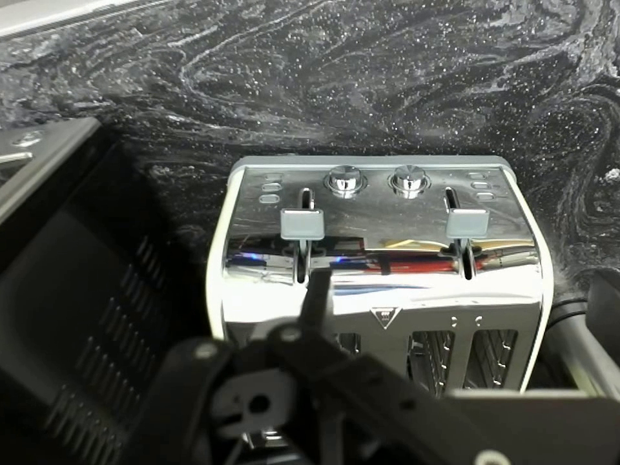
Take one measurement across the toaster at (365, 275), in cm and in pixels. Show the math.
Actual size: about 25.0 cm
Endpoints: (206, 275), (553, 275)
Apparent size = 553 - 206 = 347 px
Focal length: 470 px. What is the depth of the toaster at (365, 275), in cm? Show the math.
Distance from the camera = focal length * actual size / apparent size = 470 * 25.0 / 347 = 33.9 cm
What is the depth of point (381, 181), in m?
0.41
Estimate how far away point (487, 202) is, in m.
0.39
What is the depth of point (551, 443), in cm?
8.4
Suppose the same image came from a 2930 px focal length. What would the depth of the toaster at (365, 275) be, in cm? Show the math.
Distance from the camera = focal length * actual size / apparent size = 2930 * 25.0 / 347 = 211.1 cm
